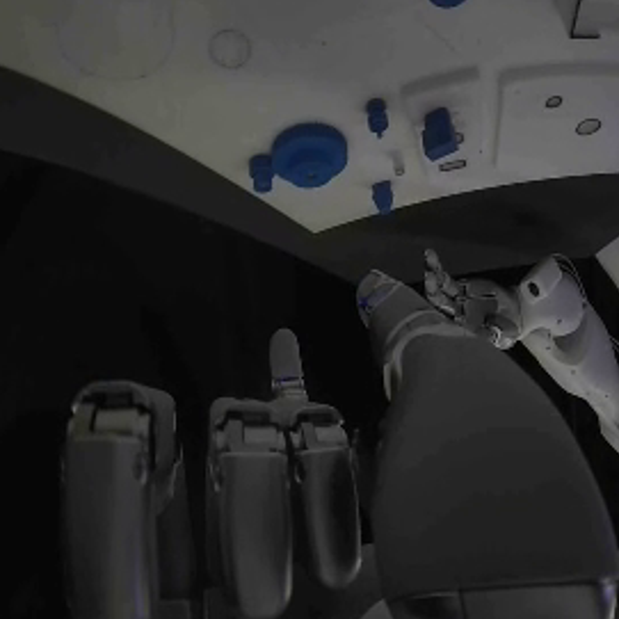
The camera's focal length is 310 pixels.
Query: the depth at point [304, 113]? Roughly is fine.
Result: 0.21 metres
Query: Which of point [489, 83] and point [455, 163] is at the front, depth-wise?
Result: point [489, 83]
Query: Depth estimate for point [483, 94], please. Roughly is fine.
Result: 0.18 metres
Query: In this picture, how far from the camera is point [535, 142]? Roughly is fine.
Result: 0.21 metres
Query: how far away is point [419, 53] from the camera in this shot
Roughly is fine.
Result: 0.15 metres
